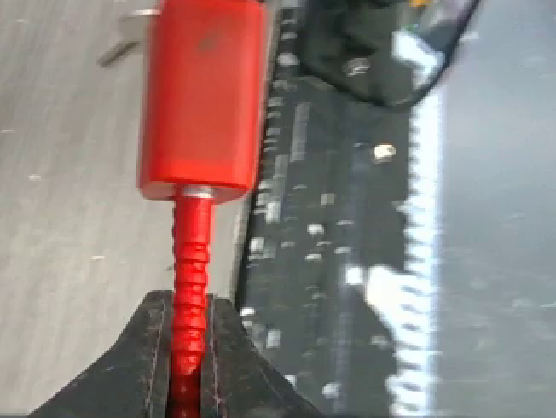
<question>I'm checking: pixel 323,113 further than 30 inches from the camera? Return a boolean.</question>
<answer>false</answer>
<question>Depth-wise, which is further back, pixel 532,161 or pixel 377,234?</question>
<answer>pixel 532,161</answer>
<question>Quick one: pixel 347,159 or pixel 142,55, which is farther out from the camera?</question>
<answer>pixel 347,159</answer>
